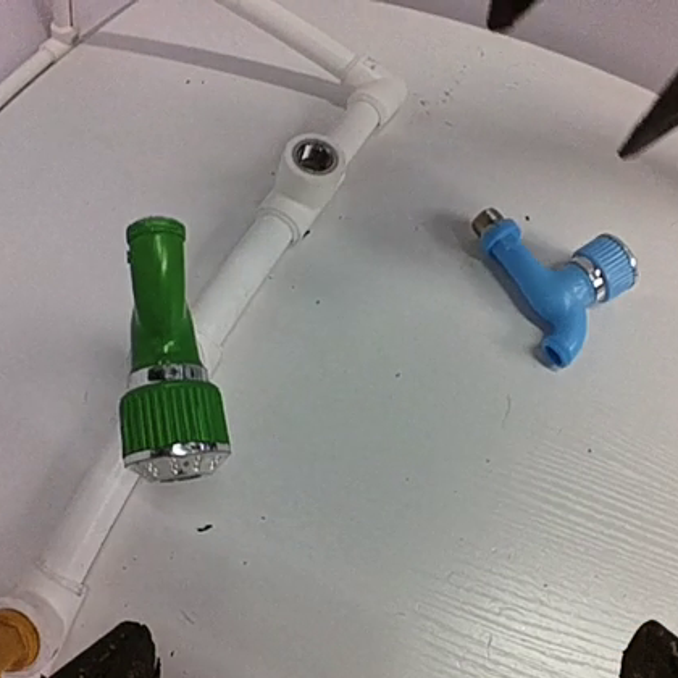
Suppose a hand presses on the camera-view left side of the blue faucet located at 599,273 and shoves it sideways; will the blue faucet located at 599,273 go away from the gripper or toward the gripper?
Away from the gripper
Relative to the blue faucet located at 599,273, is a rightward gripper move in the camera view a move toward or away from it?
Toward
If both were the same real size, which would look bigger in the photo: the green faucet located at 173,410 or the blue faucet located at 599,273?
The green faucet
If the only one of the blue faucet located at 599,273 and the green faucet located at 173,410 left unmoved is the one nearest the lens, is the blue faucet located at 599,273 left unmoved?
No
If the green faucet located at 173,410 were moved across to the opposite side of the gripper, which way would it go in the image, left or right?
Right
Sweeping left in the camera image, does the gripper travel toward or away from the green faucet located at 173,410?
Toward
